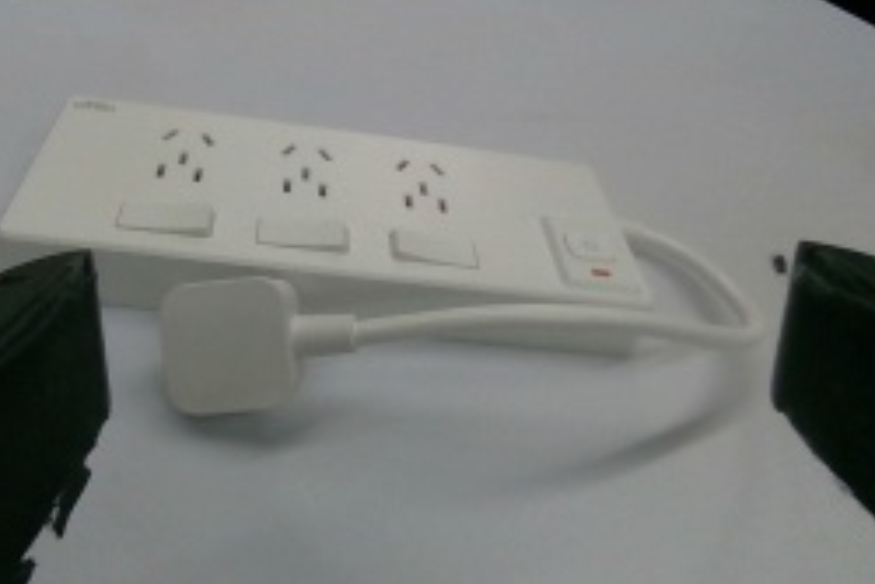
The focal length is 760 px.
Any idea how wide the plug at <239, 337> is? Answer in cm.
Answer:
3.5 centimeters
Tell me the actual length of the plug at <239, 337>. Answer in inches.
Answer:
2.1 inches
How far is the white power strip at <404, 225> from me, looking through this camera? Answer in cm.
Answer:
26.5 centimeters
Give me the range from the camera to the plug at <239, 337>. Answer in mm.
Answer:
205 millimeters
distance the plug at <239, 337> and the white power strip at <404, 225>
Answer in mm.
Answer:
83 millimeters
